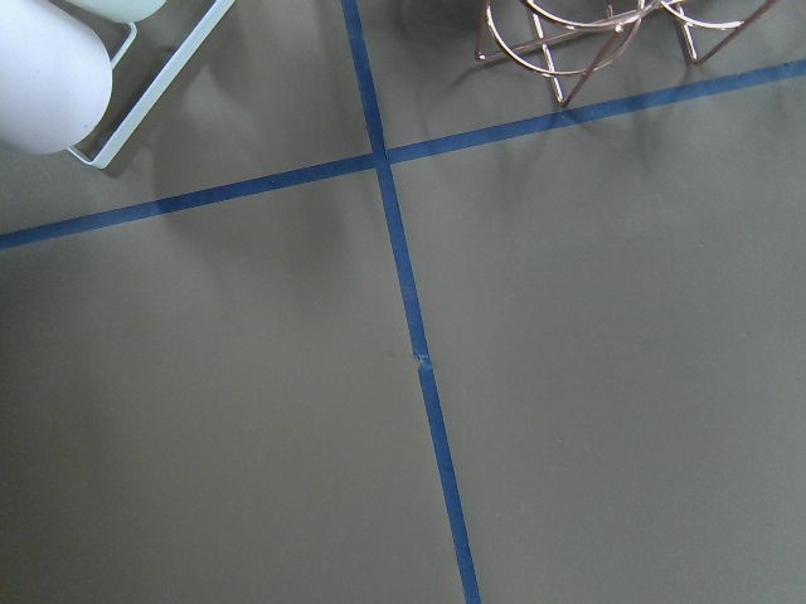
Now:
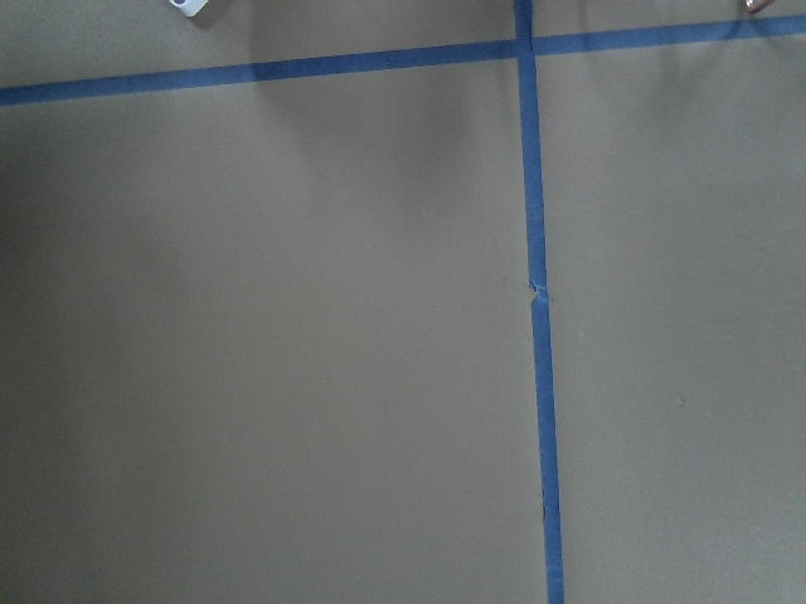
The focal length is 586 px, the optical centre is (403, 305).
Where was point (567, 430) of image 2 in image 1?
[466, 478]
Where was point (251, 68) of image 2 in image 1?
[157, 204]
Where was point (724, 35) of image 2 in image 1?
[545, 127]
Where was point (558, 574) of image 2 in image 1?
out of view
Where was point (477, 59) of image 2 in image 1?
[343, 173]
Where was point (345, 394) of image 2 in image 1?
[268, 470]
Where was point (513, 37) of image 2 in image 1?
[370, 151]
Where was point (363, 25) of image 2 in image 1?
[245, 158]
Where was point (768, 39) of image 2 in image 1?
[582, 125]
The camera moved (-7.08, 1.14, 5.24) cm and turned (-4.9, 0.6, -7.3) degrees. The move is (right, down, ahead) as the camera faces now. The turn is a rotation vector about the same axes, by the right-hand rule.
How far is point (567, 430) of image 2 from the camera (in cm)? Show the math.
In image 1: (466, 478)
Lens distortion: small
Without the rotation = (466, 478) rotated by (4.9, -0.6, 7.3) degrees = (440, 431)
Disparity in x = 440 − 567 = -127 px
Pixels from centre = 440 − 403 = 37 px
Depth = (focal length × move right − pixels from centre × move ahead) ÷ disparity = (586 × (-7.08) − 37 × 5.24) ÷ (-127) = (-4148.88 − 193.88) ÷ (-127) = -4342.76 ÷ (-127) = 34.2 cm
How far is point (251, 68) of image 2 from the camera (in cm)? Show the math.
In image 1: (157, 204)
Lens distortion: small
Without the rotation = (157, 204) rotated by (4.9, -0.6, 7.3) degrees = (163, 119)
Disparity in x = 163 − 251 = -88 px
Pixels from centre = 163 − 403 = -240 px
Depth = (focal length × move right − pixels from centre × move ahead) ÷ disparity = (586 × (-7.08) − (-240) × 5.24) ÷ (-88) = (-4148.88 − (-1257.6)) ÷ (-88) = -2891.28 ÷ (-88) = 32.9 cm
